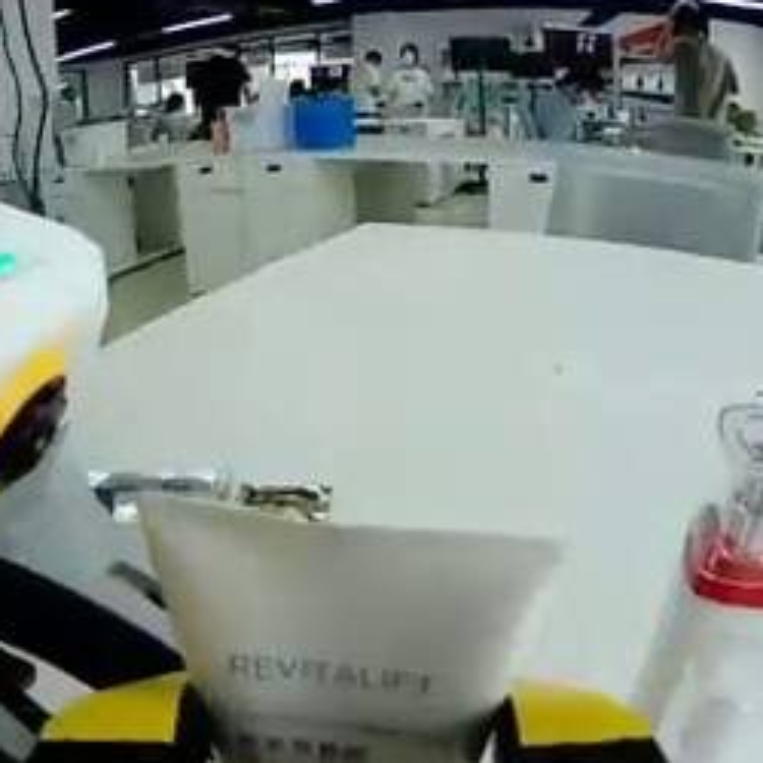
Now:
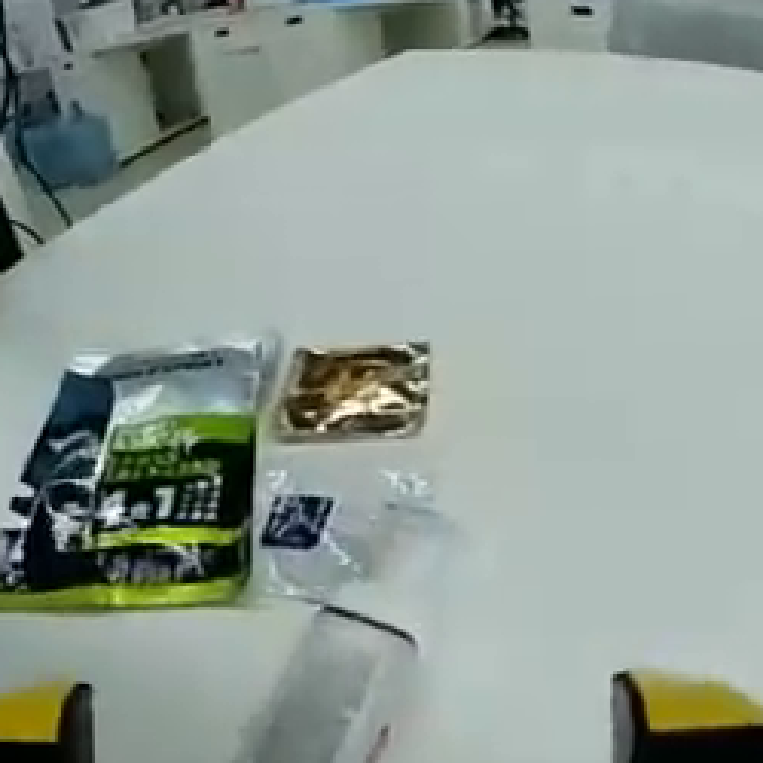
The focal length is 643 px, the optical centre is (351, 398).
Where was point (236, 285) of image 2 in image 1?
[204, 432]
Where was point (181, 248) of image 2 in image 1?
[164, 397]
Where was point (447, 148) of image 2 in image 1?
[378, 330]
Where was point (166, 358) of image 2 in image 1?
[149, 479]
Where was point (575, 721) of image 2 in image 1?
hidden
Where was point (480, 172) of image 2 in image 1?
[399, 355]
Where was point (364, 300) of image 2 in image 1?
[294, 454]
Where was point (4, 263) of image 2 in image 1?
hidden
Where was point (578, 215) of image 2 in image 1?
[464, 396]
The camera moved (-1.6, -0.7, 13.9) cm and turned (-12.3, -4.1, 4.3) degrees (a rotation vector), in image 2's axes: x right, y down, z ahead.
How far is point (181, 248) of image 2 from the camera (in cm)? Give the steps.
In image 1: (164, 397)
Lens distortion: too large to triangulate
Estimated depth ~ 43.2 cm
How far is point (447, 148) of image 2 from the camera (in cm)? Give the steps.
In image 1: (378, 330)
Lens distortion: too large to triangulate
Estimated depth ~ 51.6 cm
